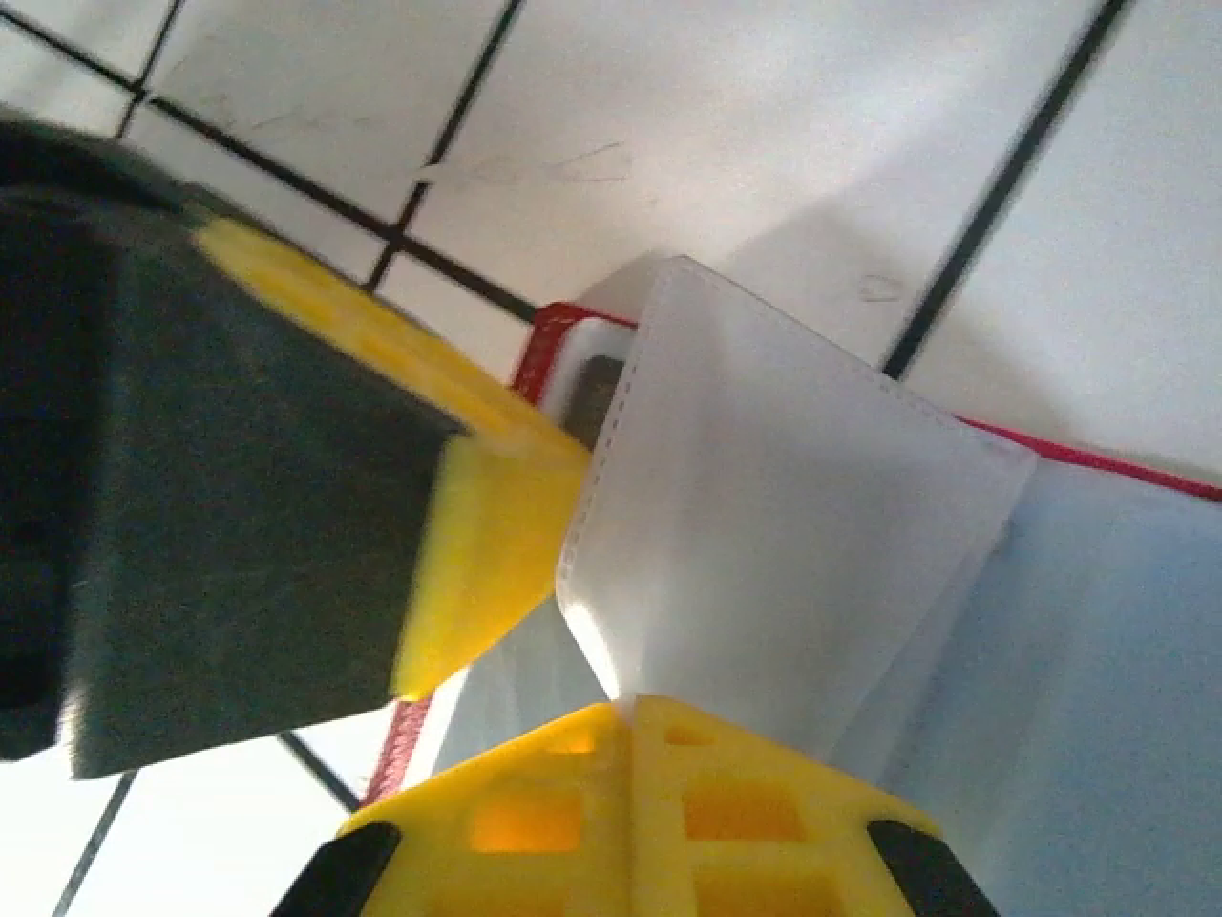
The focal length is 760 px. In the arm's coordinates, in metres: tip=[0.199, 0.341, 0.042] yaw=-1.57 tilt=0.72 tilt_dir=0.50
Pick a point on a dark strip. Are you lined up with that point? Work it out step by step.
Dark strip: pixel (1037, 132)
Where the gripper would land if lowered vertically: (683, 716)
Gap right in the image ≈ 0.055 m
Gap up in the image ≈ 0.083 m
Image right, in the arm's axes = (cos(yaw), sin(yaw)) = (cos(-1.57), sin(-1.57)) = (0.001, -1.000)
Image up, in the arm's axes = (-sin(yaw), cos(yaw)) = (1.000, 0.001)
Move = gap right · image right + gap up · image up = 0.055 · (0.001, -1.000) + 0.083 · (1.000, 0.001) = (0.083, -0.055) m
Goal = tip + move = (0.199, 0.341) + (0.083, -0.055) = (0.282, 0.286) m
Distance to move = √(0.083² + (-0.055)²) = 0.100 m
Lined up (within 0.02 m)? 0.100 ≥ 0.02, so no
